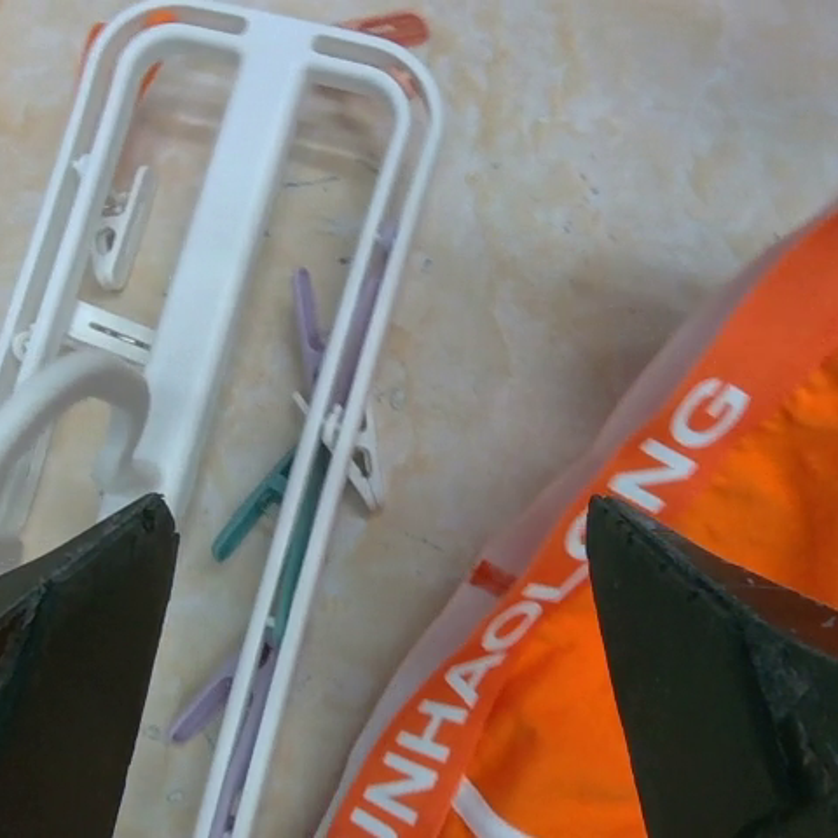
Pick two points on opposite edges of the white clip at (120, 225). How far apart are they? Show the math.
Real span ≈ 5.3 cm
Edge pixels: (102, 286), (139, 166)
Span in pixels = sqrt((139 - 102)^2 + (286 - 166)^2) = 126 px
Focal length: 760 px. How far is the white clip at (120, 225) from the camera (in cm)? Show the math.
Distance = focal length * real span / span in pixels = 760 * 5.3 / 126 = 32.0 cm
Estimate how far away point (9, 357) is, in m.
0.266
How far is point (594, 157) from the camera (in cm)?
31.9
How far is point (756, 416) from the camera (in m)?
0.187
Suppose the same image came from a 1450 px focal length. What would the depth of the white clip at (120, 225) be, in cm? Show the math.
Distance = focal length * real span / span in pixels = 1450 * 5.3 / 126 = 61.0 cm
